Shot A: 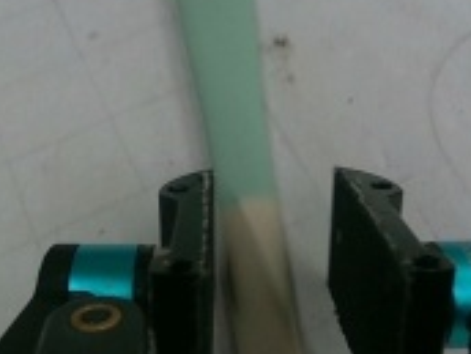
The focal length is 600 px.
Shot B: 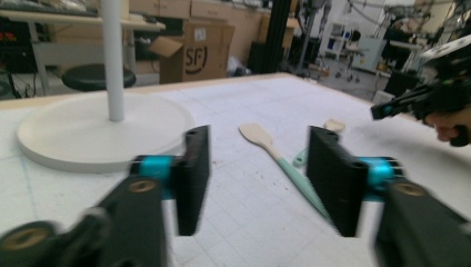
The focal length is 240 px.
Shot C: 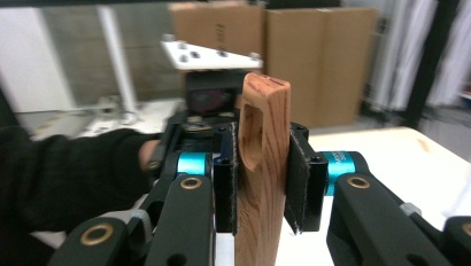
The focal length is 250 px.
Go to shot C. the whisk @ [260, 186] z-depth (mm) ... 90
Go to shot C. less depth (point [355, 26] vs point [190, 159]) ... point [190, 159]
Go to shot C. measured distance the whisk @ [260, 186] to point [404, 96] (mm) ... 1489
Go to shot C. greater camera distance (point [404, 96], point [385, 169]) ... point [404, 96]
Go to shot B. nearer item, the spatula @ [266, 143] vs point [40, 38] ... spatula @ [266, 143]
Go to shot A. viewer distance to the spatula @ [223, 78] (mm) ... 130
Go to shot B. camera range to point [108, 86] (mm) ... 300
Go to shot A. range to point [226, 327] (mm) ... 107
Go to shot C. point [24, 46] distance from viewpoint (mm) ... 2301
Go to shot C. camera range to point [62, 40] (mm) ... 2310
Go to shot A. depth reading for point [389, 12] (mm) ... 138
